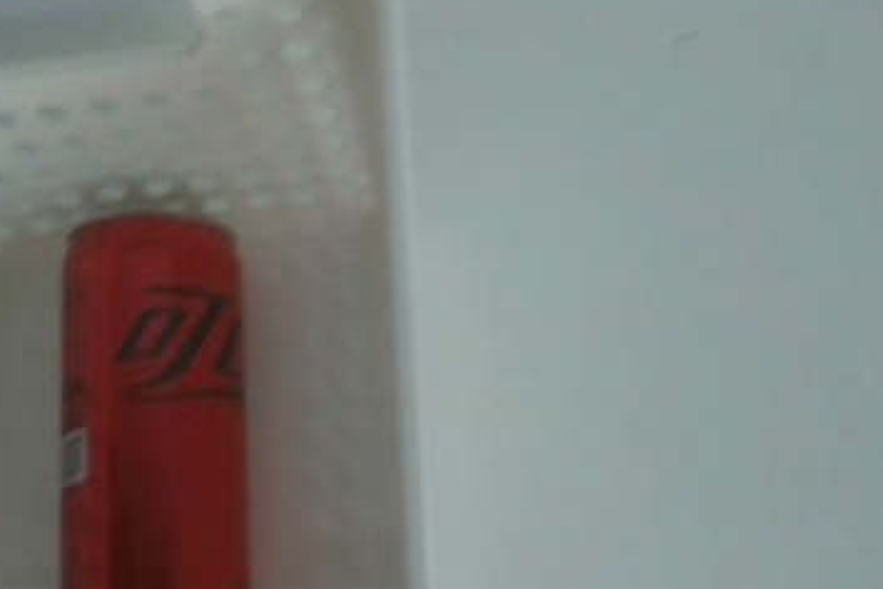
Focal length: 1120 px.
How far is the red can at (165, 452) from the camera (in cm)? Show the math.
Actual size ≈ 5.2 cm
Opposite edges: (63, 452), (245, 452)
Apparent size = 245 - 63 = 182 px
Depth = focal length × actual size / apparent size = 1120 × 5.2 / 182 = 32.0 cm
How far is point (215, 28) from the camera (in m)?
0.284
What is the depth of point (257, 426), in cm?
38.1
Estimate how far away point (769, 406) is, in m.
0.390
